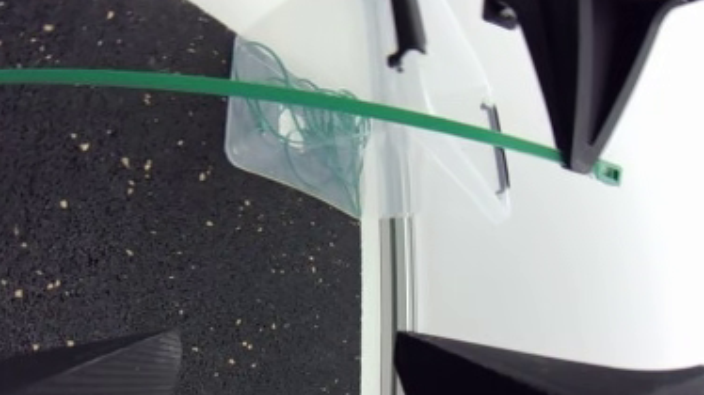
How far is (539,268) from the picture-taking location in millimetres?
519

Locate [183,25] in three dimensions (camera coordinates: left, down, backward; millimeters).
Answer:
(135, -147, -317)

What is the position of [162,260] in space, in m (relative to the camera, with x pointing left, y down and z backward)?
(0.126, 0.042, -0.265)

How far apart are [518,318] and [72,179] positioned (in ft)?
1.69

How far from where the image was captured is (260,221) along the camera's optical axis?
36.2cm

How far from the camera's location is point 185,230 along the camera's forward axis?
28.6 centimetres

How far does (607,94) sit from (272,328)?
12.19 inches

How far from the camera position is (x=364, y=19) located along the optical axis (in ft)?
0.90

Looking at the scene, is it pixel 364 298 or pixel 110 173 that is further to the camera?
pixel 364 298

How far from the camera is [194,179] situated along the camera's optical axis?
30.4cm

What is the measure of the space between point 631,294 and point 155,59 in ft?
1.86

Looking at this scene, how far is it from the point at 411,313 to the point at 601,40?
1.593ft

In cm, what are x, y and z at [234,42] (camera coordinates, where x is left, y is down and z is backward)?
(10.6, -14.7, -37.1)

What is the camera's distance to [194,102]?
315mm

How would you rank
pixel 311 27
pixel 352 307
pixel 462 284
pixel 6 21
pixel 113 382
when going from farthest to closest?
pixel 462 284 → pixel 352 307 → pixel 311 27 → pixel 6 21 → pixel 113 382

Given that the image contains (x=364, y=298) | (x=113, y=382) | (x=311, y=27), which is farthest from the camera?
(x=364, y=298)

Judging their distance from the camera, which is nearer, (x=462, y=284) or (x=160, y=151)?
(x=160, y=151)

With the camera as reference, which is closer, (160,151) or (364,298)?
(160,151)

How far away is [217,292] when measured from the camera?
30.2 cm

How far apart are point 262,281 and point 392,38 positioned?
22.0 centimetres

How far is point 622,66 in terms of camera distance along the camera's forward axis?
122 millimetres

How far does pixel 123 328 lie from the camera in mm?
226

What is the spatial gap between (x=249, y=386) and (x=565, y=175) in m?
0.47
